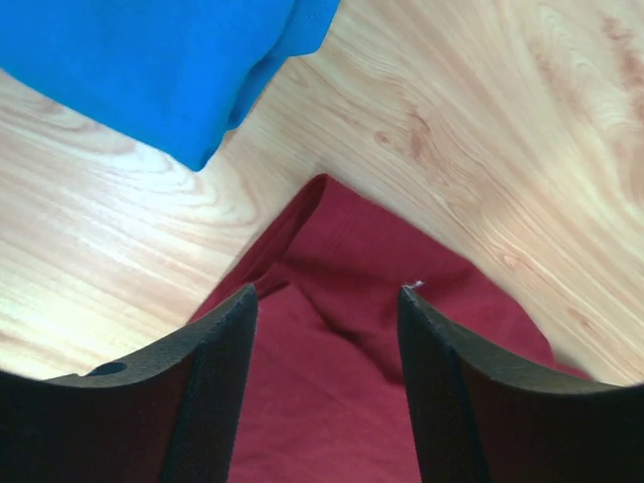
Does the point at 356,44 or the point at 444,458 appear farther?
the point at 356,44

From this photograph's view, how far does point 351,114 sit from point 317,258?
79 mm

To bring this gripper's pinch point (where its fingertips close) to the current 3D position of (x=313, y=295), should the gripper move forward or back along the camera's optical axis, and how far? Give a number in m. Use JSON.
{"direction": "forward", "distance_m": 0.079}

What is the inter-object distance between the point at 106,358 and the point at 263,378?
90 millimetres

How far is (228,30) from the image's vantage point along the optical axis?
0.132 metres

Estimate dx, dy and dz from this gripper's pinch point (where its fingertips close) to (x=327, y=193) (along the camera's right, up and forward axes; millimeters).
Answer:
(0, 46, 53)

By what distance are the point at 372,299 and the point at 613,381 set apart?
0.729ft

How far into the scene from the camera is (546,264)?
0.837ft

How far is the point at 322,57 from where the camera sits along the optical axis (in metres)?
0.189

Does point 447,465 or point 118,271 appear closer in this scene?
point 447,465

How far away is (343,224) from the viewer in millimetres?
213

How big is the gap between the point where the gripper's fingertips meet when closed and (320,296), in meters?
0.081

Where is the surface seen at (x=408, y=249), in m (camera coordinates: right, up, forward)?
(0.046, -0.003, 0.229)

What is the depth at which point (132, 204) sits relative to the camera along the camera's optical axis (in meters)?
0.195

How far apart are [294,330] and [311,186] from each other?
3.43 inches

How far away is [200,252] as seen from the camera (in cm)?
21.0

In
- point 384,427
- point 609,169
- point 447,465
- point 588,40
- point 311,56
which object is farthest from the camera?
point 384,427

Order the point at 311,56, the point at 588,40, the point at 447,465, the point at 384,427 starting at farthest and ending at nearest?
the point at 384,427
the point at 588,40
the point at 311,56
the point at 447,465

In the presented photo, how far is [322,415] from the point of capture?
0.850ft

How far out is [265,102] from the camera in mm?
191

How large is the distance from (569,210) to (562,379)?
21.6cm

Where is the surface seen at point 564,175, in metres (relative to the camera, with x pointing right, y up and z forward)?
(0.142, 0.042, 0.236)

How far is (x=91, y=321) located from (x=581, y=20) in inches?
12.14

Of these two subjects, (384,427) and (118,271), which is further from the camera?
(384,427)

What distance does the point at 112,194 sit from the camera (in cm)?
19.2

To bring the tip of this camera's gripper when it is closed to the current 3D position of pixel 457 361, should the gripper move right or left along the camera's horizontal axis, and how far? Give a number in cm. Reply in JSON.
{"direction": "right", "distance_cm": 2.8}

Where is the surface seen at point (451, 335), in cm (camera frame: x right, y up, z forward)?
(3.0, -2.2, 9.6)
